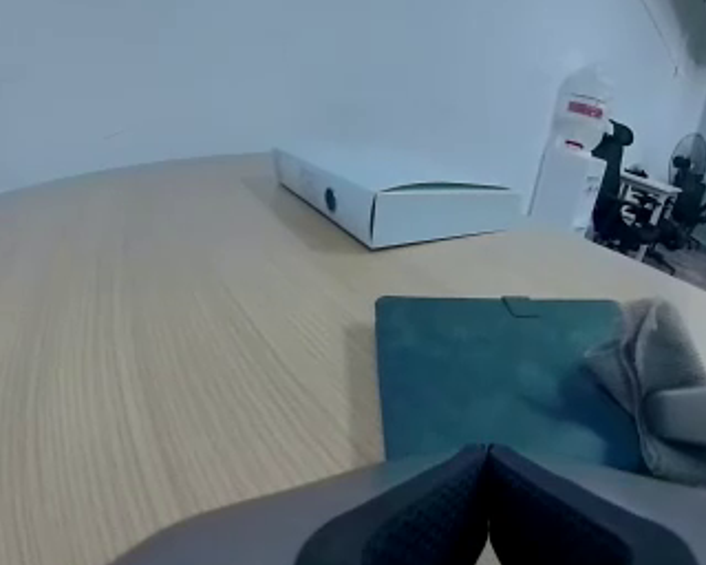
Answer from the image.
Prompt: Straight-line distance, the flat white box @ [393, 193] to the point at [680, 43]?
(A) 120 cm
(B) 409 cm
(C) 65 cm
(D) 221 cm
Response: (B)

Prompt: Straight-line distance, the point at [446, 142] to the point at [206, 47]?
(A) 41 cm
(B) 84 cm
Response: (B)

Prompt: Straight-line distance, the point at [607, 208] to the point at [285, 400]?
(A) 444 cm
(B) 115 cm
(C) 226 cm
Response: (C)

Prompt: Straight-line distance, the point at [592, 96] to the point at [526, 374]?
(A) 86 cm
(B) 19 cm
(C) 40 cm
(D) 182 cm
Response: (D)

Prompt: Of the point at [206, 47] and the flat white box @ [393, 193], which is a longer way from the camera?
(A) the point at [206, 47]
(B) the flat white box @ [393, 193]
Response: (A)

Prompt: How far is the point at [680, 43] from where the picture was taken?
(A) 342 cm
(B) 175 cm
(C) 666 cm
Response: (B)

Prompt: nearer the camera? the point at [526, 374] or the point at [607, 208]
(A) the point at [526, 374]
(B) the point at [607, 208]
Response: (A)

